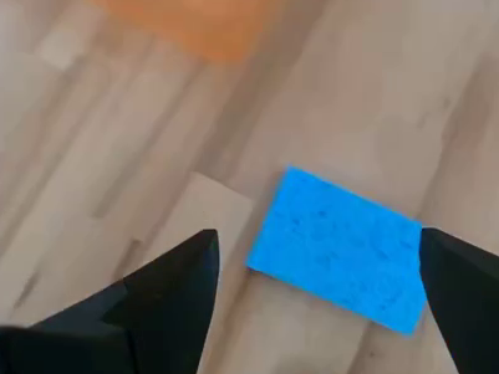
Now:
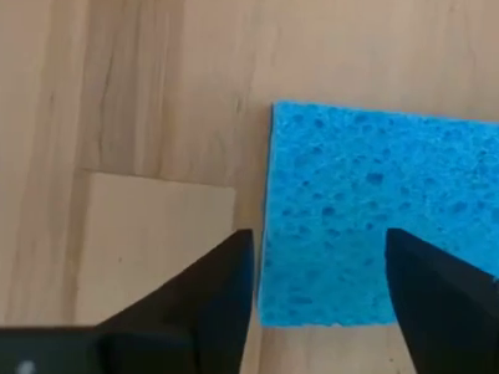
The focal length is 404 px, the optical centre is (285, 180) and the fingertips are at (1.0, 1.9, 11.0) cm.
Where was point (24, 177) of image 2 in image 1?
[168, 166]
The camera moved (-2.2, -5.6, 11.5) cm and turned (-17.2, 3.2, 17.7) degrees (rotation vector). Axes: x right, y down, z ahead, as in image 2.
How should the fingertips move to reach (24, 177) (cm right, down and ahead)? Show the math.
Match in image 1: (168, 166)
Lens distortion: small
With the camera's turn undone = (168, 166) rotated by (17.2, -3.2, -17.7) degrees = (120, 84)
Parallax in x = 120 - 24 = 96 px
Pixels from centre = 120 - 285 = -165 px
Depth = (focal length × move right - pixels from centre × move ahead) / parallax = (404 × (-2.2) - (-165) × 11.5) / 96 = (-888.8 - (-1897.5)) / 96 = 1008.7 / 96 = 10.5 cm
Right of the camera = (x - centre x) × depth / focal length = (24 - 285) × 10.5 / 404 = -6.8 cm
Down from the camera = (y - centre y) × depth / focal length = (177 - 180) × 10.5 / 404 = -0.1 cm
From the fingertips = (right, down, depth) - fingertips = (-6.8, -0.1, 10.5) - (1.0, 1.9, 11.0) = (-7.8, -2.0, -0.5) cm
Would the fingertips close on that exact spot? no
